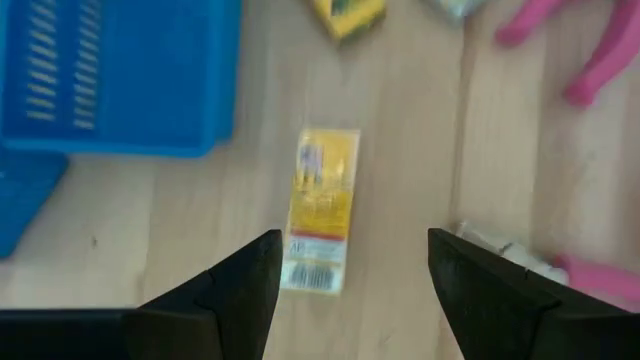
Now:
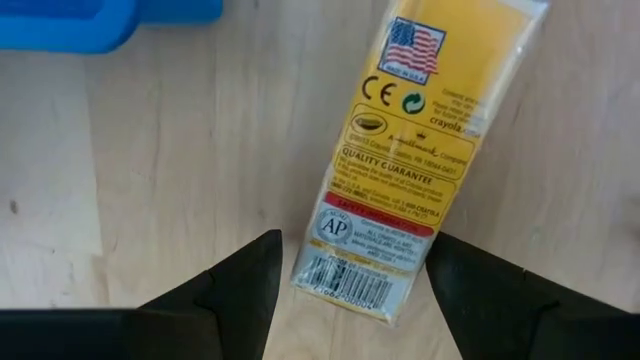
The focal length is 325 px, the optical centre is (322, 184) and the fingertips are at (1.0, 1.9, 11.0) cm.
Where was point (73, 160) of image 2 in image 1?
[137, 216]
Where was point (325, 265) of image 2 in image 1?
[296, 269]
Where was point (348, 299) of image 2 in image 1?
[312, 287]
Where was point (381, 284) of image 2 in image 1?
[327, 274]
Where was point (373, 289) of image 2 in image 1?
[324, 278]
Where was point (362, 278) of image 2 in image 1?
[316, 272]
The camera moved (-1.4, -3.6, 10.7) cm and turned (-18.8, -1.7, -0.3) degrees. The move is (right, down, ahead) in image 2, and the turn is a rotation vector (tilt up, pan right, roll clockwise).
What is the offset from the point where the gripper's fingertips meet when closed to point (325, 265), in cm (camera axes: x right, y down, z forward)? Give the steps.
Same point in image 1: (296, 269)
Lens distortion: small
With the camera's turn undone = (296, 269) rotated by (18.8, 1.7, 0.3) degrees = (306, 160)
Shift in y = 160 - 265 = -105 px
Pixels from centre = 160 - 184 = -24 px
Depth = (focal length · move down - pixels from centre · move ahead) / shift = (325 · (-3.6) - (-24) · 10.7) / (-105) = (-1170 - (-256.8)) / (-105) = -913.2 / (-105) = 8.7 cm
Right of the camera = (x - centre x) · depth / focal length = (325 - 322) · 8.7 / 325 = 0.1 cm
Down from the camera = (y - centre y) · depth / focal length = (265 - 184) · 8.7 / 325 = 2.2 cm
From the fingertips = (right, down, depth) - fingertips = (0.1, 2.2, 8.7) - (1.0, 1.9, 11.0) = (-0.9, 0.3, -2.3) cm
Is that point where the fingertips would close? yes
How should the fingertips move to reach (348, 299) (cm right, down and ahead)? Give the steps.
Same point in image 1: (312, 287)
Lens distortion: small
With the camera's turn undone = (312, 287) rotated by (18.8, 1.7, 0.3) degrees = (322, 177)
Shift in y = 177 - 299 = -122 px
Pixels from centre = 177 - 184 = -7 px
Depth = (focal length · move down - pixels from centre · move ahead) / shift = (325 · (-3.6) - (-7) · 10.7) / (-122) = (-1170 - (-74.9)) / (-122) = -1095.1 / (-122) = 9.0 cm
Right of the camera = (x - centre x) · depth / focal length = (348 - 322) · 9.0 / 325 = 0.7 cm
Down from the camera = (y - centre y) · depth / focal length = (299 - 184) · 9.0 / 325 = 3.2 cm
From the fingertips = (right, down, depth) - fingertips = (0.7, 3.2, 9.0) - (1.0, 1.9, 11.0) = (-0.3, 1.3, -2.0) cm
Is that point where the fingertips would close? yes
